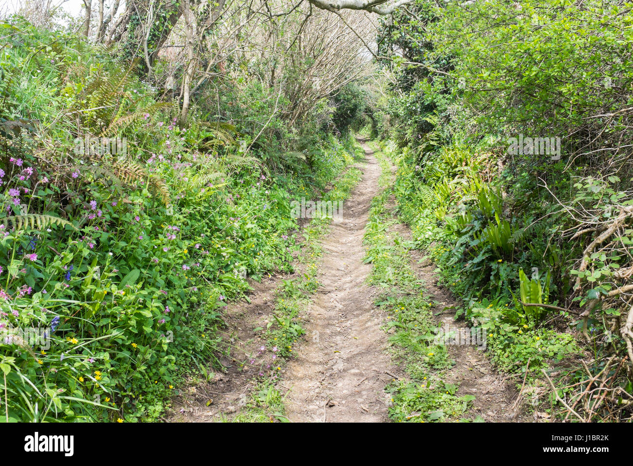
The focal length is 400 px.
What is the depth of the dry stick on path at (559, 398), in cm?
267.8
